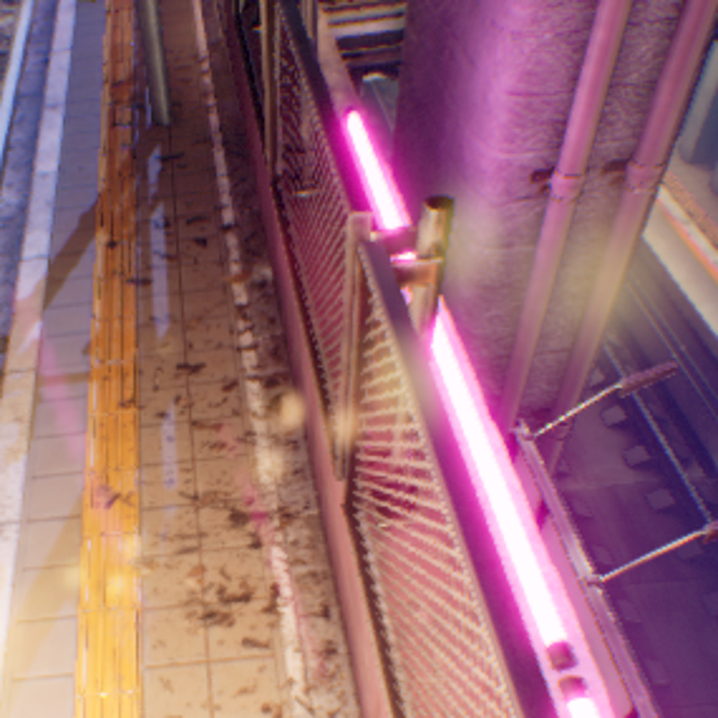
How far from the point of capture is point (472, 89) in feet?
22.6

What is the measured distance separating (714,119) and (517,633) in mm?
19797

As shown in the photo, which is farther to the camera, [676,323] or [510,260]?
[676,323]

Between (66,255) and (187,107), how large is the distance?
261 cm

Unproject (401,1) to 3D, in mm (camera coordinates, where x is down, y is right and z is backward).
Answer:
(-3693, 300, -9793)

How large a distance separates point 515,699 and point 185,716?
8.66 ft

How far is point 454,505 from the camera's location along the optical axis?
1693mm

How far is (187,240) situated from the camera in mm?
6600

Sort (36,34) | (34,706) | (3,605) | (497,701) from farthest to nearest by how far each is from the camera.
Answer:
(36,34) > (3,605) > (34,706) > (497,701)

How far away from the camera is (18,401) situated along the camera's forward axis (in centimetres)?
511

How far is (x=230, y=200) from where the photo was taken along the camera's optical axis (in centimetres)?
706

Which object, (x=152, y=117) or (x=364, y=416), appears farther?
(x=152, y=117)

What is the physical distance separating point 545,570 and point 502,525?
2.09 ft

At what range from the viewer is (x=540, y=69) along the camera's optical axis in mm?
6361

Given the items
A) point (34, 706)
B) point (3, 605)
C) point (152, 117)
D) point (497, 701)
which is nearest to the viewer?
point (497, 701)

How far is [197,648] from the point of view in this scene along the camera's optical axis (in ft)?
12.5

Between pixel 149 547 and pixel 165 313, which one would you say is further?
pixel 165 313

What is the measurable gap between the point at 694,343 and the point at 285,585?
13.7m

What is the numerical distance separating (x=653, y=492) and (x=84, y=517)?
11875 mm

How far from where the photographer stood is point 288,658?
12.5 feet

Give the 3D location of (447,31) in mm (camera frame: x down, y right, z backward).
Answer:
(-2539, 590, -7419)

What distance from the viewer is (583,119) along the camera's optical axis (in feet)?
20.6

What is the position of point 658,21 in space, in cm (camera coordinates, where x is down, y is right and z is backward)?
(-211, 185, -636)
